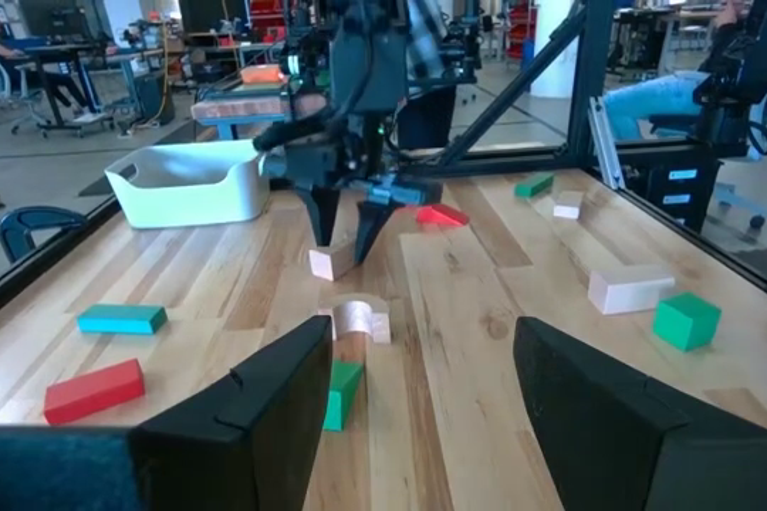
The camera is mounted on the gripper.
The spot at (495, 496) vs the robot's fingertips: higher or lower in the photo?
Lower
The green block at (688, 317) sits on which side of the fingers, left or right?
right
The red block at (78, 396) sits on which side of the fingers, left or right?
left
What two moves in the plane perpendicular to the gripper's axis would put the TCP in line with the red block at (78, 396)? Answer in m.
left by 0.230, then down by 0.145
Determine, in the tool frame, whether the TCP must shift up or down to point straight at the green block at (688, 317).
down
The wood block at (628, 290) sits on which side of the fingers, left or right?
right
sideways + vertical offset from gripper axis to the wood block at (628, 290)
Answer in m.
right by 0.192, then down by 0.102
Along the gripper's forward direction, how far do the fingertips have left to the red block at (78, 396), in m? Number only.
0.171
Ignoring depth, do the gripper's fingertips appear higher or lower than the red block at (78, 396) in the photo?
Higher
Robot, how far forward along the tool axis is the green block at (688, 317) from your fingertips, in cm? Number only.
21.0
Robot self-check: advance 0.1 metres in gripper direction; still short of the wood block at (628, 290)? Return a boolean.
True
